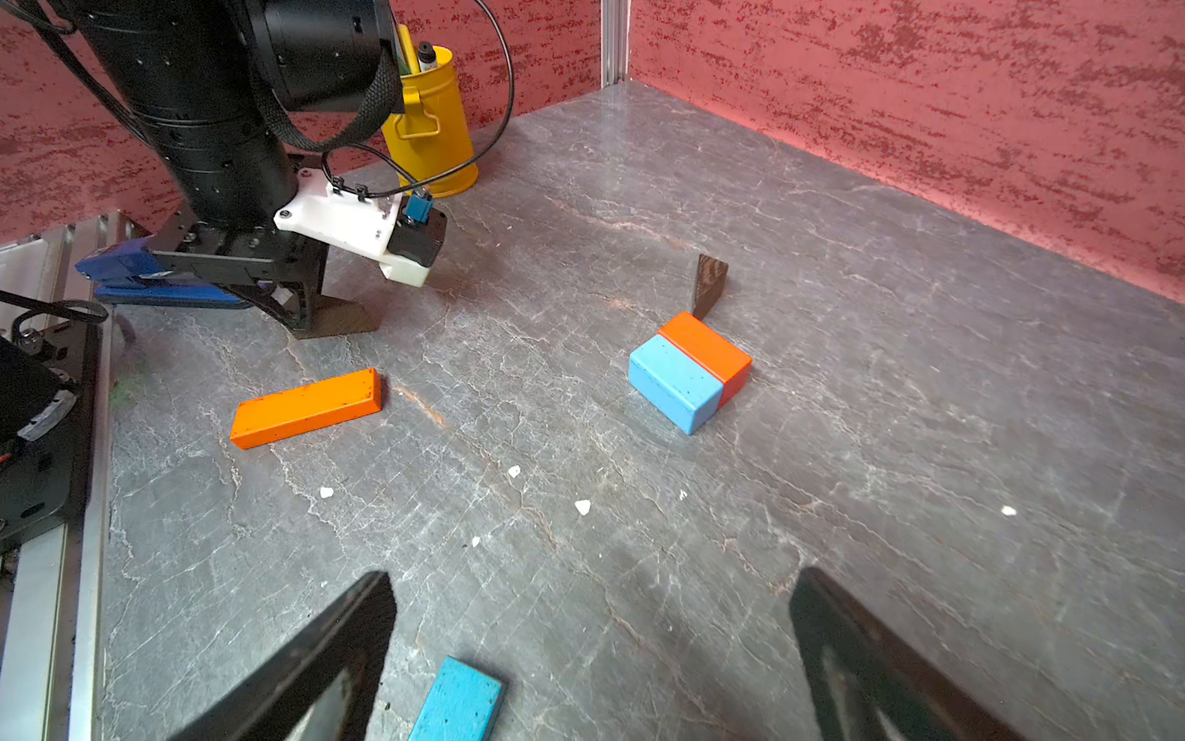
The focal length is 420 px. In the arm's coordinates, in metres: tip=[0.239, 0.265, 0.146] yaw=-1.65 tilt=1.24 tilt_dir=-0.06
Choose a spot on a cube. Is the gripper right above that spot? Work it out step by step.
Cube: pixel (668, 376)
Where the gripper would land: (599, 698)
Gap right in the picture ≈ 0.047 m
Gap up in the picture ≈ 0.151 m
Picture right, in the arm's axes = (cos(yaw), sin(yaw)) = (cos(-1.65), sin(-1.65)) = (-0.079, -0.997)
Picture up, in the arm's axes = (-sin(yaw), cos(yaw)) = (0.997, -0.079)
Move = gap right · picture right + gap up · picture up = 0.047 · (-0.079, -0.997) + 0.151 · (0.997, -0.079) = (0.147, -0.059) m
New position = tip + move = (0.239, 0.265) + (0.147, -0.059) = (0.386, 0.206) m
Length of the move = √(0.147² + (-0.059)²) = 0.158 m
Lined up (within 0.02 m)? 0.158 ≥ 0.02, so no
